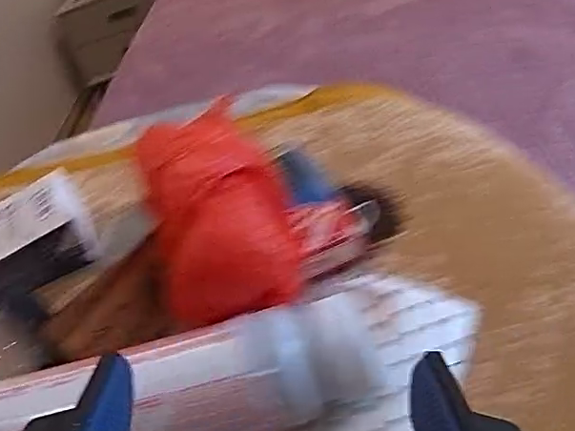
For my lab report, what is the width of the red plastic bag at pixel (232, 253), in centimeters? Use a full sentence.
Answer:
Width-wise, the red plastic bag at pixel (232, 253) comes in at 5.4 cm.
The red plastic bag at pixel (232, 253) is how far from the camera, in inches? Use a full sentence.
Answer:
The depth of the red plastic bag at pixel (232, 253) is 8.5 in.
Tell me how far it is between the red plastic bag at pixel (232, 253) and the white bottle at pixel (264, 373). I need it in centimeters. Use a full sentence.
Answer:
The 3D distance between the red plastic bag at pixel (232, 253) and the white bottle at pixel (264, 373) comes to 4.6 cm.
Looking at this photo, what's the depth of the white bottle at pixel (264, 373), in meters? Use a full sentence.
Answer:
Seen from the camera, the white bottle at pixel (264, 373) lies at a depth of 0.200 m.
